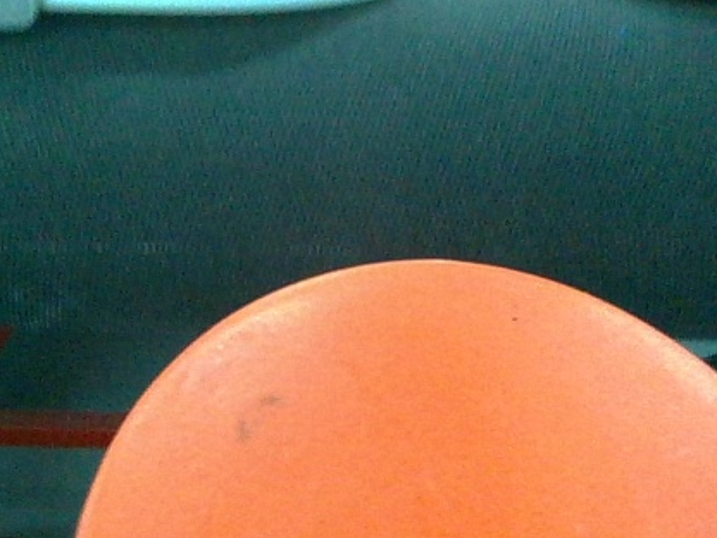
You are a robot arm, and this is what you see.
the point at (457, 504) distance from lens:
64 mm.
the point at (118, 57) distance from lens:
173 mm.
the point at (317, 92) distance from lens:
172 mm.
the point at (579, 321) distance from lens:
81 mm.
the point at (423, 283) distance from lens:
84 mm.
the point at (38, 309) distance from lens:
161 mm.
